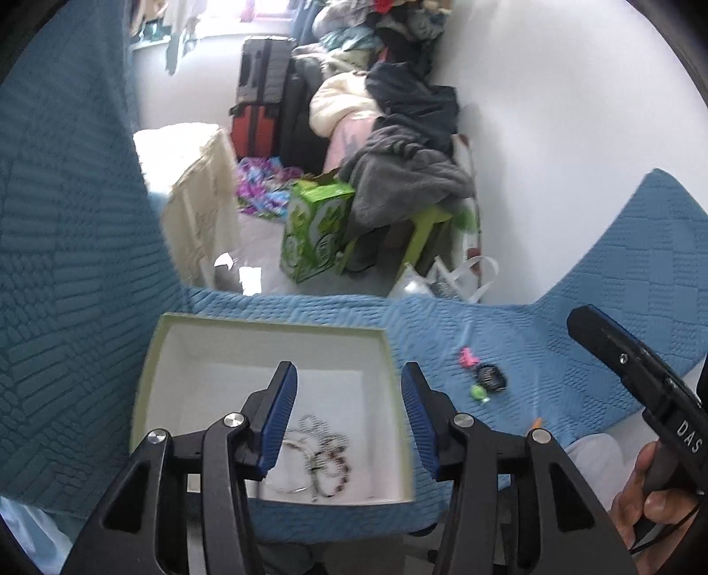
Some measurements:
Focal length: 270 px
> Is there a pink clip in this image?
yes
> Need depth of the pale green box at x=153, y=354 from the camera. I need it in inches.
around 8.5 inches
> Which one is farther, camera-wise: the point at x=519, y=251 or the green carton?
the green carton
